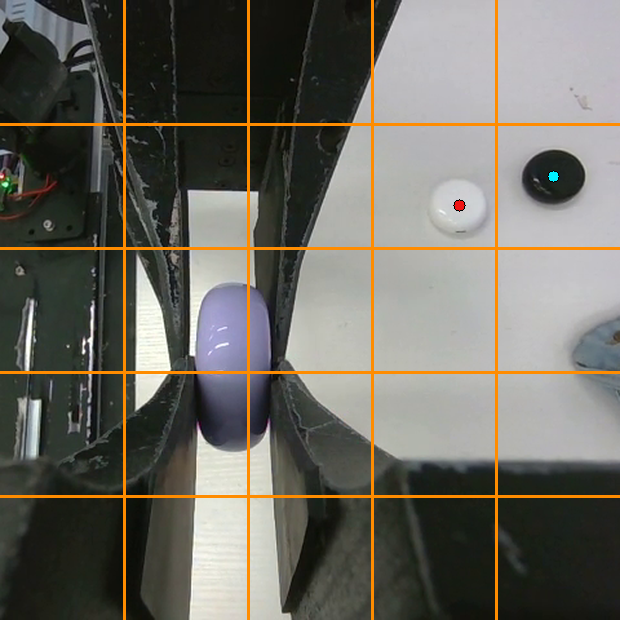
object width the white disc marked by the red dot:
1.9 inches
